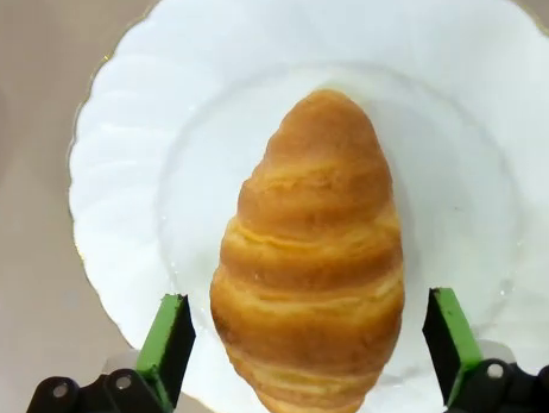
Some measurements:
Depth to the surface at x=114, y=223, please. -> 174 millimeters.
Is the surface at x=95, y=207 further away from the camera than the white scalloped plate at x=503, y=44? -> Yes.
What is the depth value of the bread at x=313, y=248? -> 125 millimeters.
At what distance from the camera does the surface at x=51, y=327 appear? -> 239 millimeters.
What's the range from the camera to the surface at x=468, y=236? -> 144 millimeters.
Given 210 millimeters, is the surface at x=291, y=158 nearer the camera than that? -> Yes.
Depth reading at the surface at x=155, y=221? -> 171 millimeters.
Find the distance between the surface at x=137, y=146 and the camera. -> 157 millimeters.
